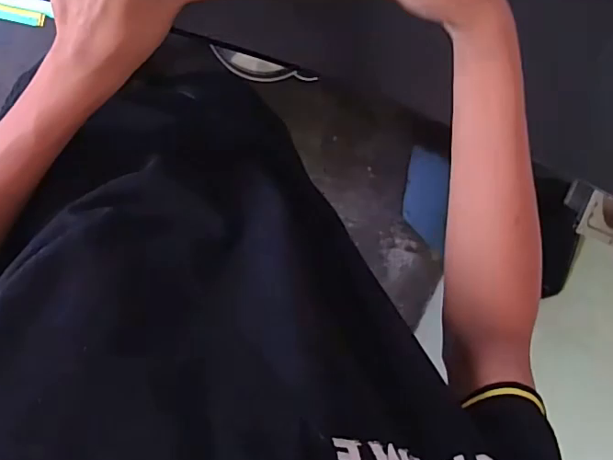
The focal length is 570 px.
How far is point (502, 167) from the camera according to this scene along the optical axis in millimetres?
366

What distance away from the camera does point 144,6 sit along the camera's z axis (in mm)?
344

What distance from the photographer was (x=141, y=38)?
1.182 feet

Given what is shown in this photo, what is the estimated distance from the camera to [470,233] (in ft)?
1.29

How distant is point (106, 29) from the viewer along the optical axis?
33.8cm

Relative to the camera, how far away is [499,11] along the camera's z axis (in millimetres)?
316

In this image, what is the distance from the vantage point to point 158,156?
394 millimetres

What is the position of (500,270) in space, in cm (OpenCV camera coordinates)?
(14.1, 2.9, 38.9)

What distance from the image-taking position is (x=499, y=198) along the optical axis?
1.227ft

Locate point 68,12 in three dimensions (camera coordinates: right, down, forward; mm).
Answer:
(-158, -152, 344)

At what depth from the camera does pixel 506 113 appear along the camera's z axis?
1.134 ft

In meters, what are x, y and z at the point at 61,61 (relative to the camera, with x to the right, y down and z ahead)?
(-0.165, -0.117, 0.350)
